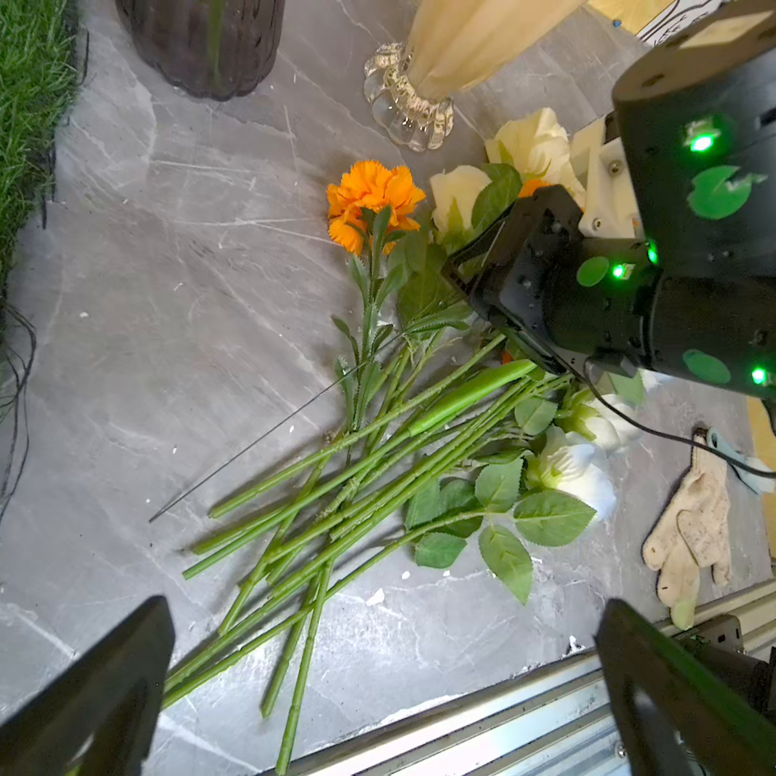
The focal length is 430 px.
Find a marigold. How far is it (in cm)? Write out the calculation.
Position in the image: (376, 202)
Endpoints: (328, 221), (415, 184)
Size in the image = sqrt((415 - 328)**2 + (221 - 184)**2) = 95 px
Real size ~ 6.9 cm
Distance = focal length * real size / size in the image = 430 * 6.9 / 95 = 31.2 cm
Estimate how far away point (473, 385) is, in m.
0.33
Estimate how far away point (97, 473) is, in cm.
24.5
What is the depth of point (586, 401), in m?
0.39
